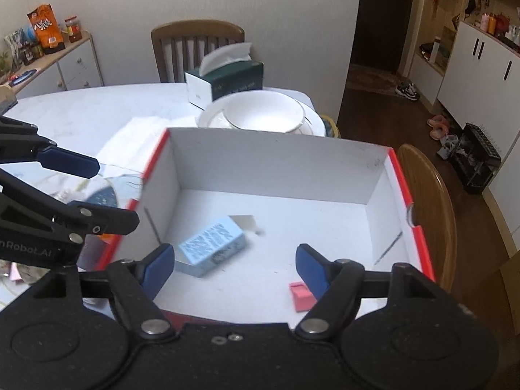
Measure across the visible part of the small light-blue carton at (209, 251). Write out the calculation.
Actual span ≈ 4.5 cm
Endpoints: (198, 232), (218, 265)
Span in the image = √((218 − 198)² + (265 − 232)²) = 39 px
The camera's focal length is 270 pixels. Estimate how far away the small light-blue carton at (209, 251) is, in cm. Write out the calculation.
Depth = focal length × actual span / span in the image = 270 × 4.5 / 39 = 31.2 cm
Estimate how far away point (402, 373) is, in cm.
3.6
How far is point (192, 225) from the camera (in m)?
0.34
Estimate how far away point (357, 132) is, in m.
1.75
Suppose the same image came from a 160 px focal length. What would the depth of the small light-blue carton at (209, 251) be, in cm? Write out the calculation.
Depth = focal length × actual span / span in the image = 160 × 4.5 / 39 = 18.5 cm
